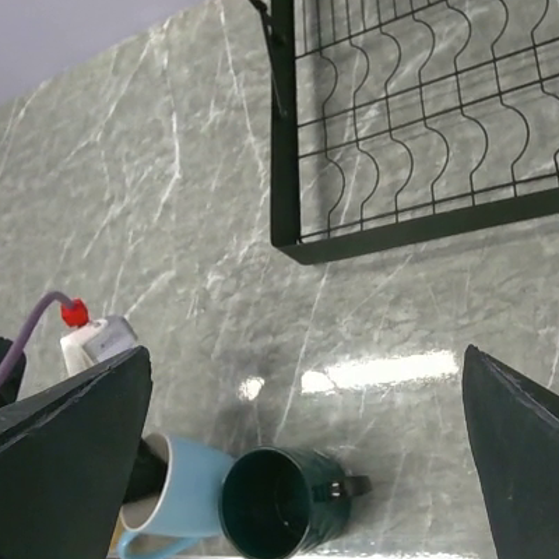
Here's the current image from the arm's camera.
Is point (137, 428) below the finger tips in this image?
Yes.

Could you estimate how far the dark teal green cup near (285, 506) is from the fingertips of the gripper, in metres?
0.38 metres, roughly.

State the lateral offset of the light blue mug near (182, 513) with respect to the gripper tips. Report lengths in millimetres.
Looks like 109 millimetres left.

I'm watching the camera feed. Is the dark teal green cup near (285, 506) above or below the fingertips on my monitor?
The dark teal green cup near (285, 506) appears below the fingertips in the camera image.

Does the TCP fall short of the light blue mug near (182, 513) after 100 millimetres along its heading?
No

